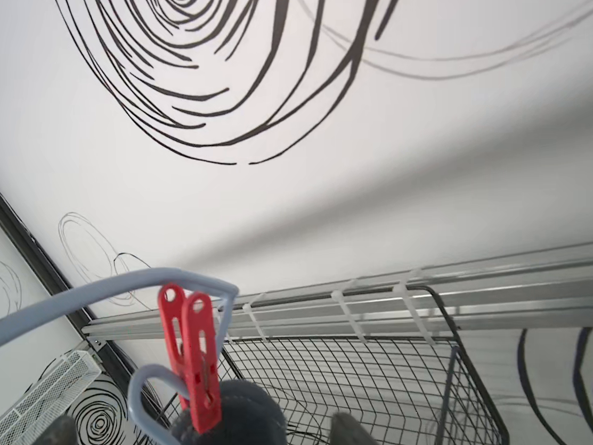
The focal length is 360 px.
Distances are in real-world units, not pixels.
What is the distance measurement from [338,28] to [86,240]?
514mm

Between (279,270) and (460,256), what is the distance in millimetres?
155

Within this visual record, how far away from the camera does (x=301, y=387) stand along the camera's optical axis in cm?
47.9

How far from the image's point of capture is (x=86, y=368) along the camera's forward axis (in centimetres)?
62.4

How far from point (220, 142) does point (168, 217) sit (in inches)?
5.61

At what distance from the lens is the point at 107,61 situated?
31.1 centimetres

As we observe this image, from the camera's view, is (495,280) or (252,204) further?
(252,204)

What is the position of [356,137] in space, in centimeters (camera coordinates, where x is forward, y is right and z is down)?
(26.2, 3.7, -5.4)

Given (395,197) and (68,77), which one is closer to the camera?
(395,197)

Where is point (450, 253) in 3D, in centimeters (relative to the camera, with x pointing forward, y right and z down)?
(28.3, 10.1, 2.0)

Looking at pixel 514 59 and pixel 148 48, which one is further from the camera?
pixel 148 48

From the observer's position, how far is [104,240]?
0.52 m

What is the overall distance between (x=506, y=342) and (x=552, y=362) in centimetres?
2.7

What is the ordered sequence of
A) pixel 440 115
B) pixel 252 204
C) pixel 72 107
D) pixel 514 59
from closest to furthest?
pixel 514 59 < pixel 440 115 < pixel 252 204 < pixel 72 107

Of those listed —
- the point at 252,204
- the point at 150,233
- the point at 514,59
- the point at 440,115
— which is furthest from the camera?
the point at 150,233

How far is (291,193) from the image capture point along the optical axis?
309mm

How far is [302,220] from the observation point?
0.32m

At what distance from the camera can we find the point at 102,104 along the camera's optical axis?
1.141ft

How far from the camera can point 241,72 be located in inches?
10.44

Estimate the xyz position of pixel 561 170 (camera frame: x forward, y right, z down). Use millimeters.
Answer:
(231, 134, -26)

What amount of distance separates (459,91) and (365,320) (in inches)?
6.49

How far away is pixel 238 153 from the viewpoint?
310 mm

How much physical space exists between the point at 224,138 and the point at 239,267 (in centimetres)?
14.4
